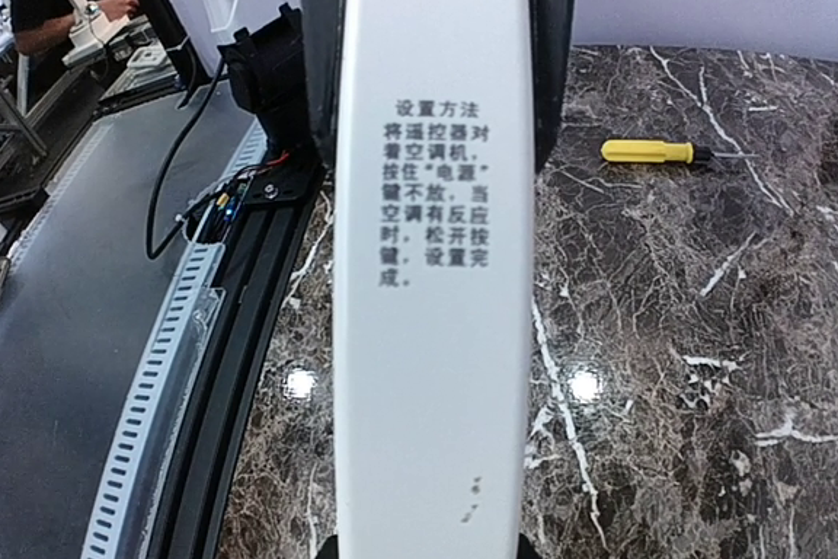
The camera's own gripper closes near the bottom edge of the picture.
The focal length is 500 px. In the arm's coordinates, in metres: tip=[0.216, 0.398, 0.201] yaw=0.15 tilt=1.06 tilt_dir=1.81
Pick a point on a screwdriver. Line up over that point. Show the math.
Screwdriver: at (652, 149)
Spot straight below the gripper: (427, 557)
Gap right in the image: about 0.170 m
Gap up in the image: about 0.319 m
Image right, in the arm's axes = (cos(yaw), sin(yaw)) = (cos(0.15), sin(0.15)) = (0.989, 0.149)
Image up, in the arm's axes = (-sin(yaw), cos(yaw)) = (-0.149, 0.989)
Move = gap right * image right + gap up * image up = 0.170 * (0.989, 0.149) + 0.319 * (-0.149, 0.989) = (0.121, 0.341) m
Target = tip + move = (0.216, 0.398) + (0.121, 0.341) = (0.337, 0.739) m
Distance to move = sqrt(0.121^2 + 0.341^2) = 0.362 m
Lined up before moving (within 0.02 m)? 0.362 >= 0.02, so no
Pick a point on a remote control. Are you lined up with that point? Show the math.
Remote control: at (431, 318)
Spot straight below the gripper: (427, 557)
Gap right in the image: about 0.009 m
Gap up in the image: about 0.027 m
Image right, in the arm's axes = (cos(yaw), sin(yaw)) = (cos(0.15), sin(0.15)) = (0.989, 0.149)
Image up, in the arm's axes = (-sin(yaw), cos(yaw)) = (-0.149, 0.989)
Move = gap right * image right + gap up * image up = 0.009 * (0.989, 0.149) + 0.027 * (-0.149, 0.989) = (0.005, 0.028) m
Target = tip + move = (0.216, 0.398) + (0.005, 0.028) = (0.221, 0.426) m
Distance to move = sqrt(0.005^2 + 0.028^2) = 0.028 m
Lined up (within 0.02 m)? 0.028 >= 0.02, so no
